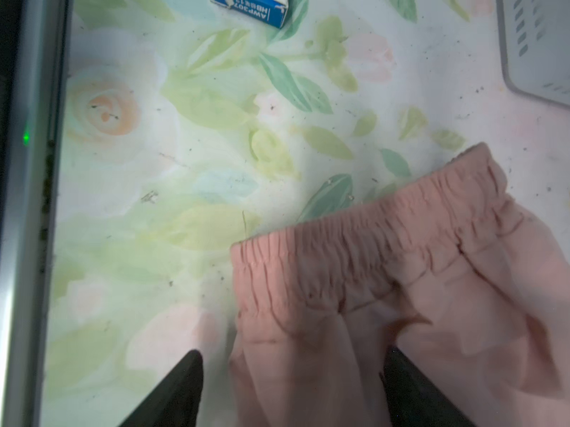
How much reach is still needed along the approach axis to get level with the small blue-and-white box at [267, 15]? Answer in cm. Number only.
13
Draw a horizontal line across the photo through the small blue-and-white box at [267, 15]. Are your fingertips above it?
no
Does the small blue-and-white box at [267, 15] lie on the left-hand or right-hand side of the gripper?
left
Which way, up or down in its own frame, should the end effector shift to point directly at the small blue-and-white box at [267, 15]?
up
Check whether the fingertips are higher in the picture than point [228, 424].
yes
